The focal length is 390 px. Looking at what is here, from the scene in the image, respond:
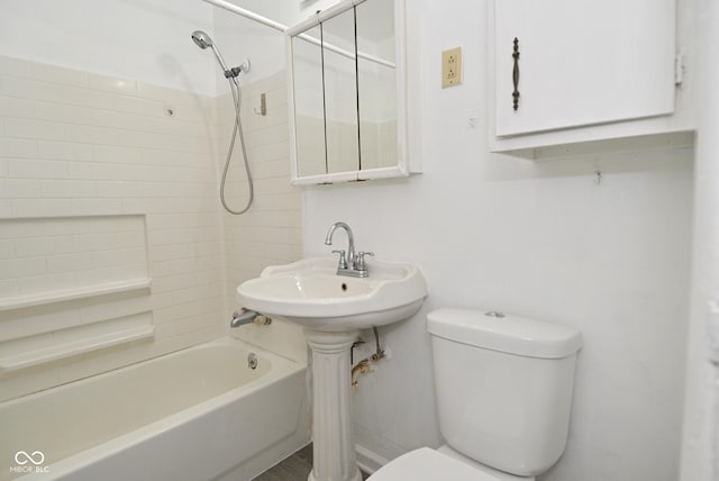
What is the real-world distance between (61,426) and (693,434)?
2176mm

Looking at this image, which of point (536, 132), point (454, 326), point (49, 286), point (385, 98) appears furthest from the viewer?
point (49, 286)

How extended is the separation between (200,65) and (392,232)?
1.56 meters

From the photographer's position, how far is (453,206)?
1320mm

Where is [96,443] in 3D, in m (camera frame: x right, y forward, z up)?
(-1.18, 1.74, -0.91)

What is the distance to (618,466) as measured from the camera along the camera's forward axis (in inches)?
41.6

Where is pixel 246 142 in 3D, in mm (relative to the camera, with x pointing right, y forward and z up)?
(-611, 2098, 532)

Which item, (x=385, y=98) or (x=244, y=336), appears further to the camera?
(x=244, y=336)

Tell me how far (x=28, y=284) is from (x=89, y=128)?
74 cm

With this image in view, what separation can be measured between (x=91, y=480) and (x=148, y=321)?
93cm

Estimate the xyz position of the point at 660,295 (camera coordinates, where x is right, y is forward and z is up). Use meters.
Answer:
(0.75, 0.97, -0.14)

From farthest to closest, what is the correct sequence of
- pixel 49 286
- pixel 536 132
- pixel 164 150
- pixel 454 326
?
pixel 164 150 > pixel 49 286 > pixel 454 326 > pixel 536 132

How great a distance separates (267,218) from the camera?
6.66ft

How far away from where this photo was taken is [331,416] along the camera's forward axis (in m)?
1.43

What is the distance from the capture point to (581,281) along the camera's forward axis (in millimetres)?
1078

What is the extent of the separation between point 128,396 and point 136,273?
60 centimetres

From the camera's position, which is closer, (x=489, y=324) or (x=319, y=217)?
(x=489, y=324)

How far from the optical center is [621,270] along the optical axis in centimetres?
102

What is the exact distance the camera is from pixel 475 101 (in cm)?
124

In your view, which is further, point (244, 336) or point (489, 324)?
point (244, 336)

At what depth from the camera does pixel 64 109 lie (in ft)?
5.69

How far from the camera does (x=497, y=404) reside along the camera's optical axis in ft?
3.42

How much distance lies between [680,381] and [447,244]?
2.32 ft
